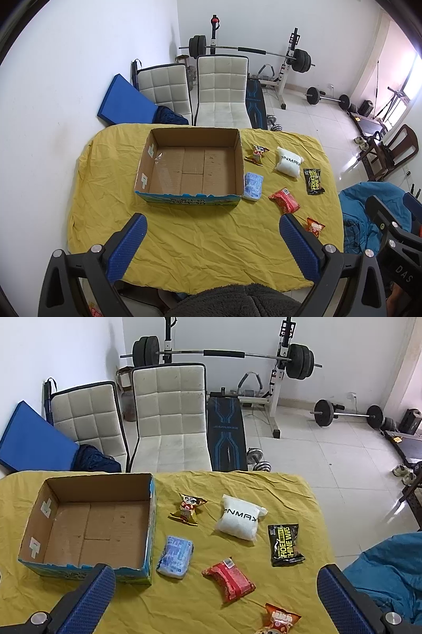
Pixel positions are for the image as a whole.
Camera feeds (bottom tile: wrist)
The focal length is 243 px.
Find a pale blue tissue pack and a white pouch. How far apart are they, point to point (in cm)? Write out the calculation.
Pale blue tissue pack: pixel (175, 556), depth ≈ 53.2 cm
White pouch: pixel (239, 522), depth ≈ 58.0 cm
Difference in the image plane ≈ 16.5 cm
Depth difference = 58.0 - 53.2 = 4.8 cm
Distance = √(difference in the image plane² + depth difference²) = √(16.5² + 4.8²) = 17.2 cm
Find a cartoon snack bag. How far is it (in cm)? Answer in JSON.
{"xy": [188, 507], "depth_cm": 60.6}
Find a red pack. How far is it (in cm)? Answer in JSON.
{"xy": [229, 579], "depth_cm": 50.1}
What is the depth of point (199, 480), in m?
0.706
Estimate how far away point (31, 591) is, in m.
0.448
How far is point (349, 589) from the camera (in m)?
0.089
